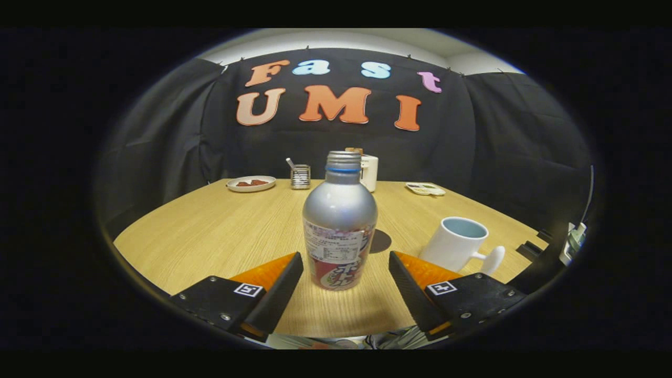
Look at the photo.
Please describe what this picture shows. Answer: A wide-angle view shows an open two-jawed gripper in front of a silver bottle on a wooden table, with a mug and other items around it and colourful letters reading "Fast UMI" on a black curtain behind.
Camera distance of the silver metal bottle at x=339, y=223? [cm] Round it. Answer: 13
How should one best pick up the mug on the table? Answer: Grasp it gently by its handle or around its sides, keeping it upright in case it contains liquid.
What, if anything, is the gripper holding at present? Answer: Nothing; its jaws are open.
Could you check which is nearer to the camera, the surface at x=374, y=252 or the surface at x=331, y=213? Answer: surface at x=331, y=213
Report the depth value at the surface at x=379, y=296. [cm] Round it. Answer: 16
